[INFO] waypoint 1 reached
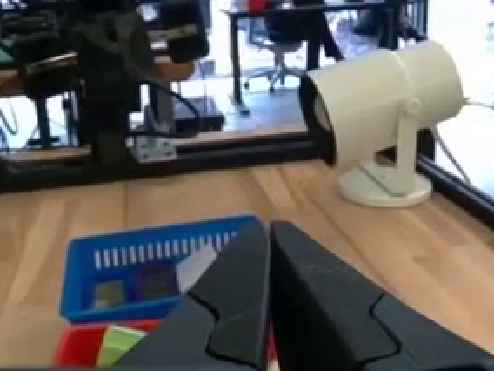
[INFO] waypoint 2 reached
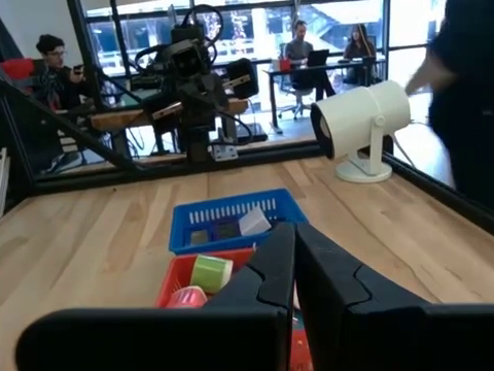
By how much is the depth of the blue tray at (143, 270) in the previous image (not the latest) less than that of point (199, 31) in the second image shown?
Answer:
110 millimeters
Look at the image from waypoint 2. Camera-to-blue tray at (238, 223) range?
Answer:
445 millimeters
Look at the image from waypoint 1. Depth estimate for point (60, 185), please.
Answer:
722 millimeters
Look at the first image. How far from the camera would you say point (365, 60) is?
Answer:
598 millimeters
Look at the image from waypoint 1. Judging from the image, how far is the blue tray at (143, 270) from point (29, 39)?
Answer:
254 millimeters
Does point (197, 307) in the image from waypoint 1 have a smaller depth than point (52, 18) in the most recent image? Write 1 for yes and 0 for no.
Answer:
1
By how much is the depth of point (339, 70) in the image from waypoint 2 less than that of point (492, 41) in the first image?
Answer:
872 millimeters
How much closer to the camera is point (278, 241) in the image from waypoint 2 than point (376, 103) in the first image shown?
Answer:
487 millimeters
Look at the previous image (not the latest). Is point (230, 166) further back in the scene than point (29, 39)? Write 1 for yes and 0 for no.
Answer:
1
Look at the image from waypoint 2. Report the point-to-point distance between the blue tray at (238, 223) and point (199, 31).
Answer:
333 millimeters
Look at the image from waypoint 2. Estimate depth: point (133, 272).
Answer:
424 millimeters
